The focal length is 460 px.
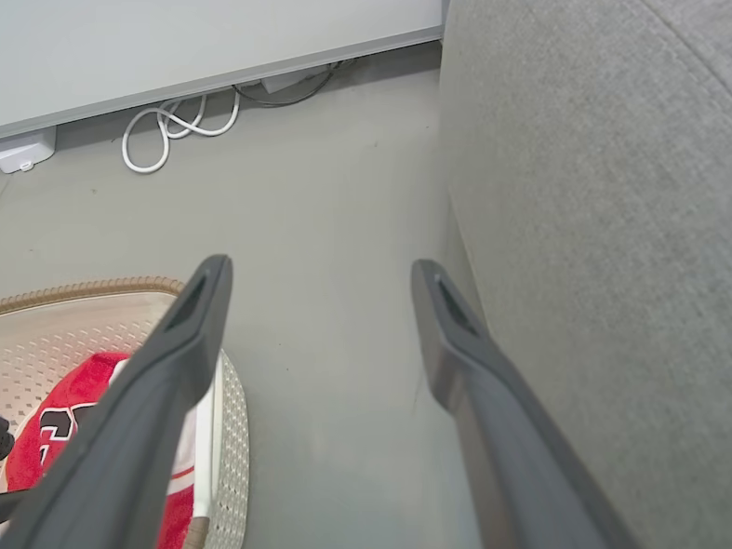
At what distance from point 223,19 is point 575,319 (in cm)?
59.2

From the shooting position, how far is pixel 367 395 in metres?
0.443

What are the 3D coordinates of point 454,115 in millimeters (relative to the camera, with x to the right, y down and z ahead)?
(65, -118, 336)

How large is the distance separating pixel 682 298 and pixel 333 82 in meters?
0.681

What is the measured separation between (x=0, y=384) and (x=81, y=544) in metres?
0.479

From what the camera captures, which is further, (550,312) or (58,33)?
(58,33)

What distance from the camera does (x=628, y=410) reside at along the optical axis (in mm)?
156

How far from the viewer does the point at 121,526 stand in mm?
54

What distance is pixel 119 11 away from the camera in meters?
0.534

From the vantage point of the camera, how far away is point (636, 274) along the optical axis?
150mm

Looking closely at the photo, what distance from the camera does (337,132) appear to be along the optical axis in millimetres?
652

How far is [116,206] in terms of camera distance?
622 mm

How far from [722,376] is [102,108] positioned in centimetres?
77.3

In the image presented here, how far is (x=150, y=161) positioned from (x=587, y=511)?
2.409 feet

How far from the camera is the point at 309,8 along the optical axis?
22.81 inches

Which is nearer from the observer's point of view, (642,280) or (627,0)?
(642,280)

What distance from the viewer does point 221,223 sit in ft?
1.909

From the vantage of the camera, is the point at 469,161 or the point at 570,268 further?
the point at 469,161

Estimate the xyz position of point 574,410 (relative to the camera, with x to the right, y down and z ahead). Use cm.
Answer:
(8.4, 5.5, 19.5)

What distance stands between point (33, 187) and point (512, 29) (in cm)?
75.3

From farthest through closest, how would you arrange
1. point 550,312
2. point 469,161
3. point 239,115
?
point 239,115
point 469,161
point 550,312

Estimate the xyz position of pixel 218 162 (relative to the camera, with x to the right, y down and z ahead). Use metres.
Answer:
(-0.221, -0.167, 0.649)

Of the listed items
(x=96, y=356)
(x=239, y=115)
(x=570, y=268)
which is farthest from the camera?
(x=239, y=115)
